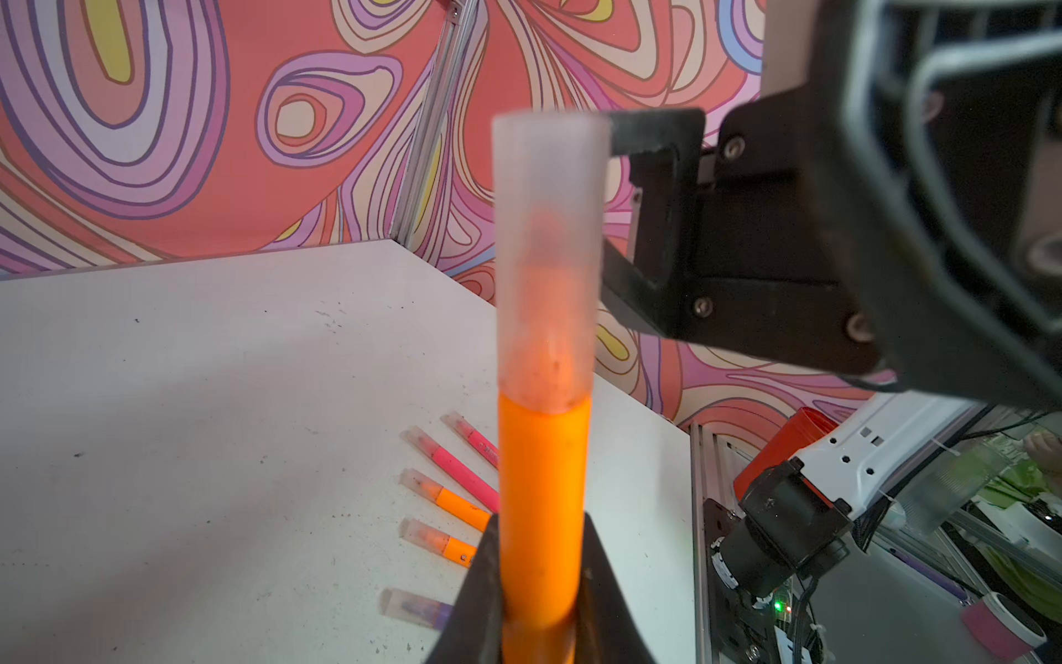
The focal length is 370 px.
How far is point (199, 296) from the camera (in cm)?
43.2
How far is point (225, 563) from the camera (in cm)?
24.9
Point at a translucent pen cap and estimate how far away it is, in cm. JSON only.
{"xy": [415, 480], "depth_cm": 34.7}
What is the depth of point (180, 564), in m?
0.239
